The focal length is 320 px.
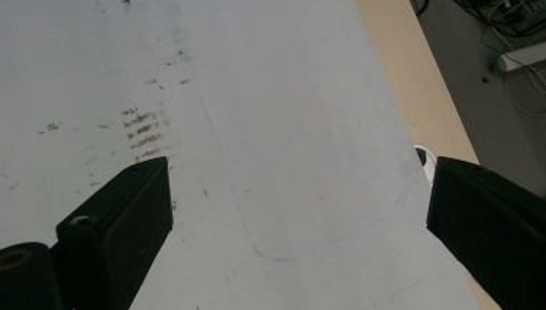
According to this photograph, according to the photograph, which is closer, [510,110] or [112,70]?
[112,70]

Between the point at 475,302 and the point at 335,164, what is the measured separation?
206 mm

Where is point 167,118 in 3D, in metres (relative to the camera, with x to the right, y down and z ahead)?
(-0.102, -0.036, 0.304)

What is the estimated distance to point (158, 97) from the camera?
306 mm

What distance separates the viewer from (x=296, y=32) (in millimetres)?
346

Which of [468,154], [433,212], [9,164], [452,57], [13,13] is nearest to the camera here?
[433,212]

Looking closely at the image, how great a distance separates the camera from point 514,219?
68 mm

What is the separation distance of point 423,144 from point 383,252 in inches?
5.55

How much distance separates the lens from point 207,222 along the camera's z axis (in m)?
0.29

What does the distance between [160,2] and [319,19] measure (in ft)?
0.56

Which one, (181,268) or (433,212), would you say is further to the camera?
(181,268)

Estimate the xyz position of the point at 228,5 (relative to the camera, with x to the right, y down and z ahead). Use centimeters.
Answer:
(-4.8, -16.2, 33.7)

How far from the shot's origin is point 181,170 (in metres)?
0.30

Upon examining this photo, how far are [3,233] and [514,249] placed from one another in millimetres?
344

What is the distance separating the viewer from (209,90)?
1.039 ft

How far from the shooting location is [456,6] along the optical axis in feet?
3.80

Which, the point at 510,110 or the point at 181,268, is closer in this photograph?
the point at 181,268

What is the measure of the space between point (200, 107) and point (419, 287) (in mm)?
286

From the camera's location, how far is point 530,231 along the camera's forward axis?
0.212ft

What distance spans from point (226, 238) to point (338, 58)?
0.738ft

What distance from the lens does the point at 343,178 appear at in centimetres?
32.5

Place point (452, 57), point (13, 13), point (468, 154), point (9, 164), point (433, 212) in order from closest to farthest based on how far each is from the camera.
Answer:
point (433, 212)
point (9, 164)
point (13, 13)
point (468, 154)
point (452, 57)

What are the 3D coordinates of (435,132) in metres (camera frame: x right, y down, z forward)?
(0.195, -0.027, 0.379)
